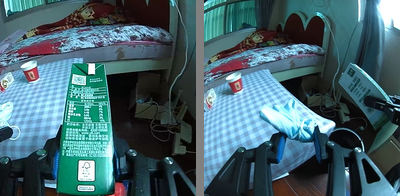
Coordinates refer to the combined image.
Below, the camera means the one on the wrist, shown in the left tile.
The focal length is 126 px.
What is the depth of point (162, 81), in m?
0.853
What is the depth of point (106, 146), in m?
0.082
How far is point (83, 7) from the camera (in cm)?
144.9
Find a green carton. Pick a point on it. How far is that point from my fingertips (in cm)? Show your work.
Where the fingertips would meet: pixel (86, 131), depth ≈ 12.9 cm
Green carton: pixel (87, 129), depth ≈ 9.0 cm
Forward = object depth − fingertip depth = 9.0 − 12.9 = -3.9 cm
Right of the fingertips ≈ 0.0 cm
Down from the fingertips ≈ -1.2 cm
Total distance = √(forward² + right² + down²) = √((-3.9)² + 0.0² + (-1.2)²) = 4.1 cm
